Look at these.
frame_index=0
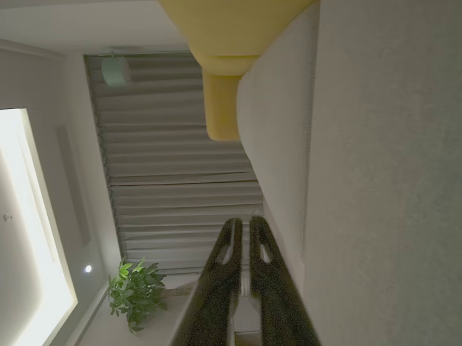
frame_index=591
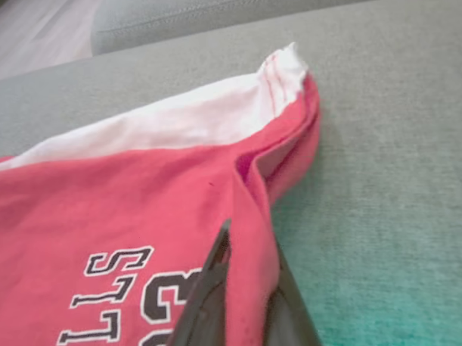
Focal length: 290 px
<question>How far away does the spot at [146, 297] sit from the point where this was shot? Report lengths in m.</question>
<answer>0.09 m</answer>
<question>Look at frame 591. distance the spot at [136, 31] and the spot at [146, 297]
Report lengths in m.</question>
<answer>0.40 m</answer>
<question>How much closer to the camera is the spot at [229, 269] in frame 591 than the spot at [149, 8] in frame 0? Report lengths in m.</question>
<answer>1.79 m</answer>
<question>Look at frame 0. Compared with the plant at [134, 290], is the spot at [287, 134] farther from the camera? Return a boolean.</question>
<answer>false</answer>
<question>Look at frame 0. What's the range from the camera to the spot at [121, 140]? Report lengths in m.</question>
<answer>3.90 m</answer>
